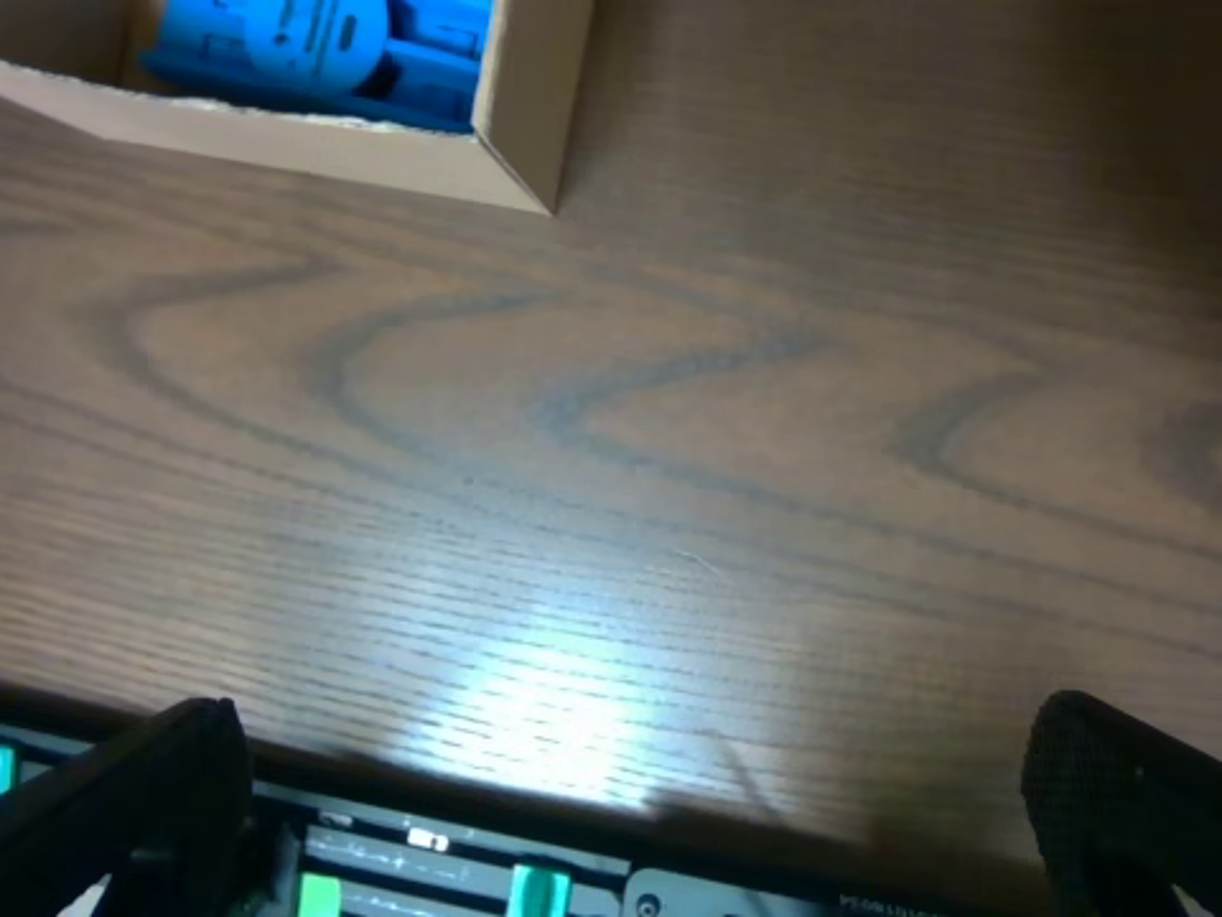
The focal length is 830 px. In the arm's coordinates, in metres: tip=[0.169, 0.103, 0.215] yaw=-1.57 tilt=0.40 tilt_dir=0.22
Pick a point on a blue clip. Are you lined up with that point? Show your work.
Blue clip: pixel (367, 59)
Where the gripper would land: (686, 525)
Gap right in the image ≈ -0.115 m
Gap up in the image ≈ 0.169 m
Image right, in the arm's axes = (cos(yaw), sin(yaw)) = (cos(-1.57), sin(-1.57)) = (0.001, -1.000)
Image up, in the arm's axes = (-sin(yaw), cos(yaw)) = (1.000, 0.001)
Move = gap right × image right + gap up × image up = -0.115 × (0.001, -1.000) + 0.169 × (1.000, 0.001) = (0.169, 0.115) m
New position = tip + move = (0.169, 0.103) + (0.169, 0.115) = (0.338, 0.218) m
Length of the move = √(0.169² + 0.115²) = 0.204 m
Lined up (within 0.02 m)? 0.204 ≥ 0.02, so no
